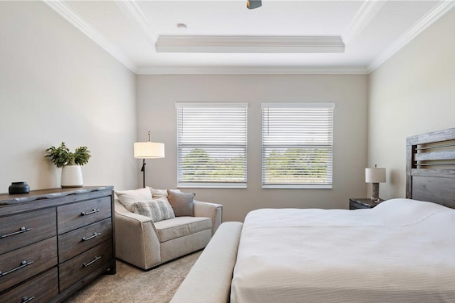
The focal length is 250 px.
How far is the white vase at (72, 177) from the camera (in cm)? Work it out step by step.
Endpoints: (71, 164), (71, 187)
True size: about 21.8 cm
Apparent size = 187 - 164 = 23 px
Distance = focal length * true size / apparent size = 250 * 21.8 / 23 = 237.0 cm
